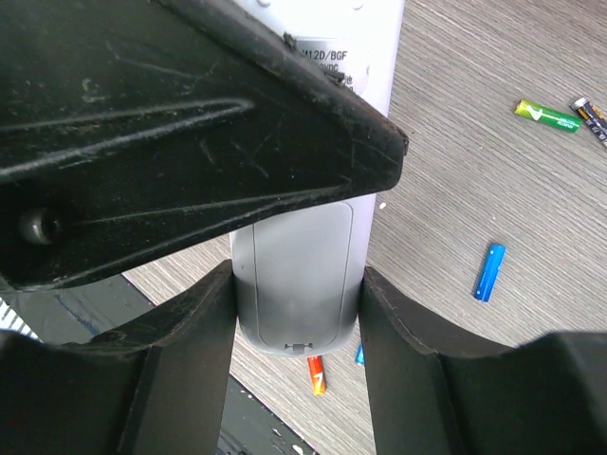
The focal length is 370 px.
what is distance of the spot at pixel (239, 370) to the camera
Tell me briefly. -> 31.2 centimeters, roughly.
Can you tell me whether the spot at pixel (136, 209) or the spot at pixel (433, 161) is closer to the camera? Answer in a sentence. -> The spot at pixel (136, 209) is closer.
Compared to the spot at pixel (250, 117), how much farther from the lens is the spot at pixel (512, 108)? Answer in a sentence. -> It's 20.4 centimeters deeper.
